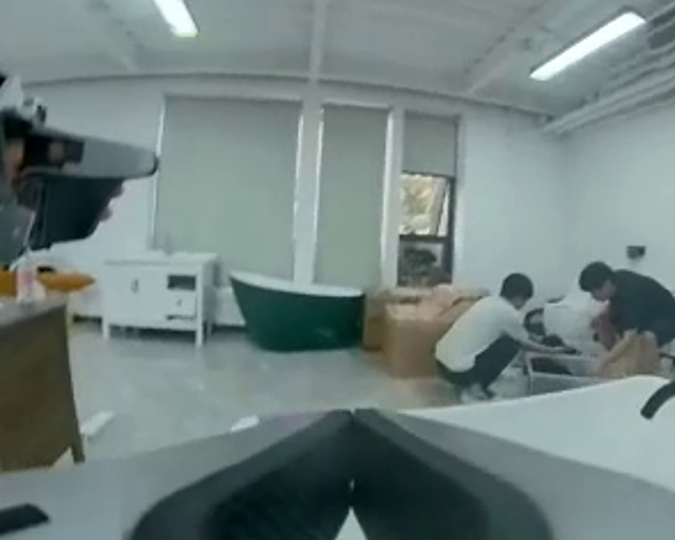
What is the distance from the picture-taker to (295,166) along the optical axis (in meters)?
3.629

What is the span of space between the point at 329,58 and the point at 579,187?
3.251 m

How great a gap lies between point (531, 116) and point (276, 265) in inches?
140.68

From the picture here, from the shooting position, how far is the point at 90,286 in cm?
322.6

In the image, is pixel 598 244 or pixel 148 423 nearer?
pixel 148 423

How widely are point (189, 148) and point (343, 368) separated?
277.0cm

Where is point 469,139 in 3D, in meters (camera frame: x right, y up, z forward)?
(1.531, 1.512, 3.701)

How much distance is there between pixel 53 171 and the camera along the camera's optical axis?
217 mm

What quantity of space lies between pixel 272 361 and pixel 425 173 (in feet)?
8.759

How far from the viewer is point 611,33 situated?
168.3cm

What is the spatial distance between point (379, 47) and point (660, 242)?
3.290m

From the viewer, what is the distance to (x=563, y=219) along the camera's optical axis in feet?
12.524

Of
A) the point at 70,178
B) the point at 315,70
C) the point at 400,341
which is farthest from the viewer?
the point at 315,70

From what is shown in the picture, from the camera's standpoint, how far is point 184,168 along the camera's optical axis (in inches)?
137.05

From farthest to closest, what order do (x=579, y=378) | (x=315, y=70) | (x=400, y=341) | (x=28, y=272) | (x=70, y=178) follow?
(x=315, y=70) > (x=400, y=341) > (x=579, y=378) > (x=28, y=272) > (x=70, y=178)

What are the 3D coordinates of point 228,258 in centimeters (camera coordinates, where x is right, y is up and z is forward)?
(-115.8, 11.6, 360.3)

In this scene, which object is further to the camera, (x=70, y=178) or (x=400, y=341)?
(x=400, y=341)

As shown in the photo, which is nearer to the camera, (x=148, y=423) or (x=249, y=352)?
(x=148, y=423)

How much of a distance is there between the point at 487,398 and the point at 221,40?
3.695 meters

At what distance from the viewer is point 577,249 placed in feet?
12.105

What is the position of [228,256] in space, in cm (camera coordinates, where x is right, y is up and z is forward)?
(-115.8, 14.0, 360.2)

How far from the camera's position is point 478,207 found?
3765mm

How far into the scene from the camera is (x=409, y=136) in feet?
12.517
